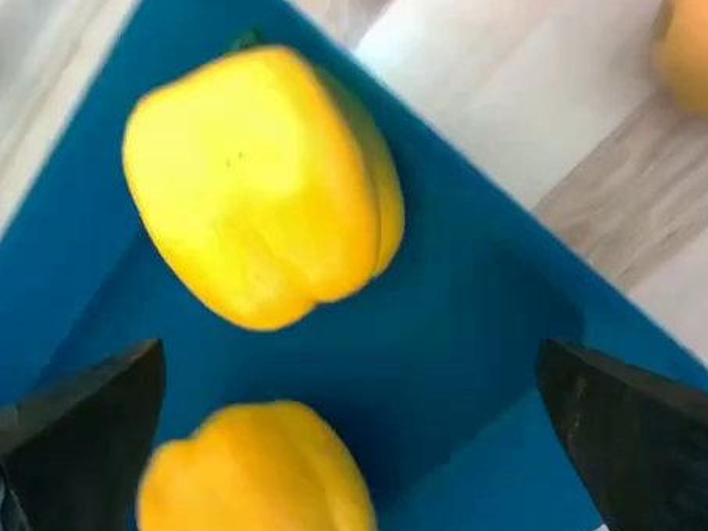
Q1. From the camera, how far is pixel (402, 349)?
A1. Approximately 21.2 centimetres

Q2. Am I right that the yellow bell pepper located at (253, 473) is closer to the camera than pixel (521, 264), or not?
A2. Yes

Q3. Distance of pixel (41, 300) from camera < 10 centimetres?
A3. No

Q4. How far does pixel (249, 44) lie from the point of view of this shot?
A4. Approximately 15.0 centimetres

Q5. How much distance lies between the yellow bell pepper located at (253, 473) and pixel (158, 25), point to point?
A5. Approximately 14.2 centimetres

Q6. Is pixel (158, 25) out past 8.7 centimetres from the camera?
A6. Yes

